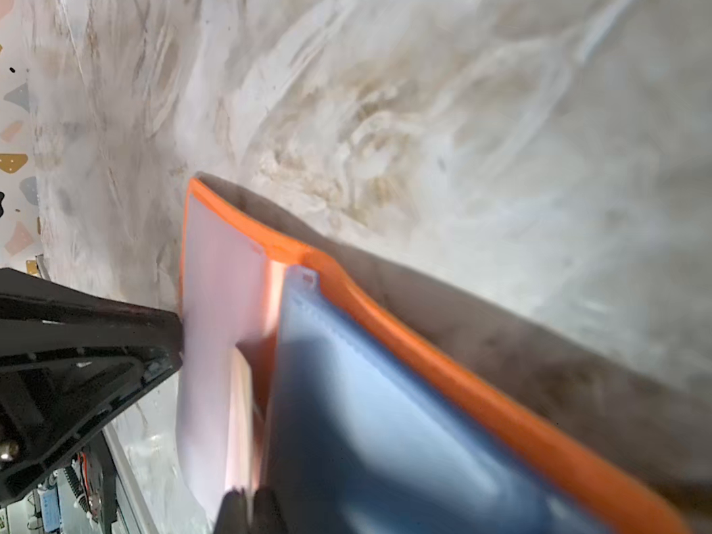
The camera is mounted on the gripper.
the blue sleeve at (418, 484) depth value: 3.0 inches
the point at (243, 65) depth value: 4.8 inches
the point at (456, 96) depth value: 3.1 inches
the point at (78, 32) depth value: 9.9 inches
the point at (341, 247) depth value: 4.0 inches
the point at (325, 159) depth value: 4.0 inches
